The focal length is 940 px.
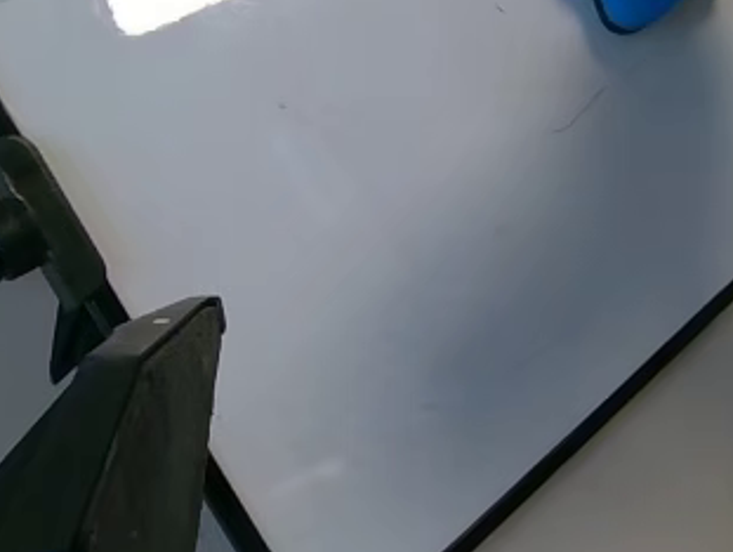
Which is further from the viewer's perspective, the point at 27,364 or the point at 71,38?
the point at 27,364

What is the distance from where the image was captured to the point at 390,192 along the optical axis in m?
0.12

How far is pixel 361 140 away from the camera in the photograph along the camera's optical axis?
4.80 inches

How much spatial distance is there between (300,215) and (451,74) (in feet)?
0.11

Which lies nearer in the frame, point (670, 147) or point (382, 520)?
point (382, 520)

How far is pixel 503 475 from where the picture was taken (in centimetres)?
12.4

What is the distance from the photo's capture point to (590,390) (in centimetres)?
13.4

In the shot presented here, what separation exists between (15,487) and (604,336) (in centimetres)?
9.4

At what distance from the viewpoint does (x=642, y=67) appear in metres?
0.15

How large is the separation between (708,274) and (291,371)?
0.08 m

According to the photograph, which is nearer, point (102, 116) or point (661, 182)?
point (102, 116)

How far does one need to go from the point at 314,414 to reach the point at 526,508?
0.119ft

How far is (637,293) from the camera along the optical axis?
143mm

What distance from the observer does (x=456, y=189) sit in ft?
0.42

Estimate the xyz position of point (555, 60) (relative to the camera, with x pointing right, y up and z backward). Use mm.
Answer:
(29, 33, -142)

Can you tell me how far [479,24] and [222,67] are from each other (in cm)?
4.2

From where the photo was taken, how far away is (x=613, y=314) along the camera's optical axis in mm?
140

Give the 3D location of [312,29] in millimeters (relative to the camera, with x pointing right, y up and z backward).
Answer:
(-7, 31, -121)

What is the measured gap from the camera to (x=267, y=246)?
0.11 metres

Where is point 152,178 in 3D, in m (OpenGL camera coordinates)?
(-0.024, 0.011, -0.107)

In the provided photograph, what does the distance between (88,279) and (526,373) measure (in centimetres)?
6.1
